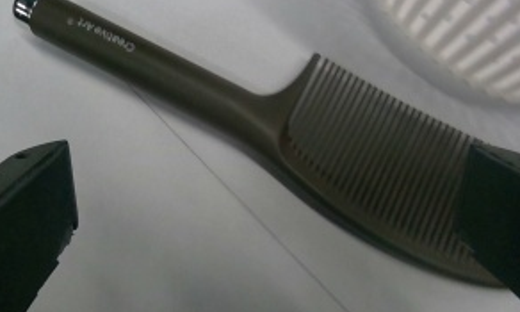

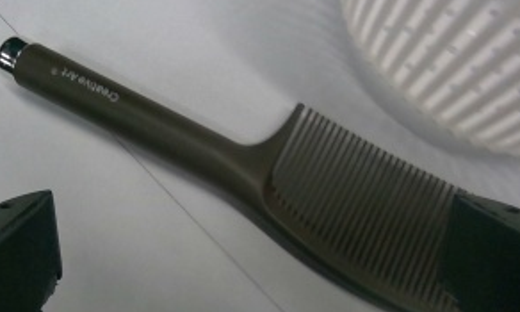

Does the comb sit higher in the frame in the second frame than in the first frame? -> No.
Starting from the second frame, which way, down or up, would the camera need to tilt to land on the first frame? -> Down.
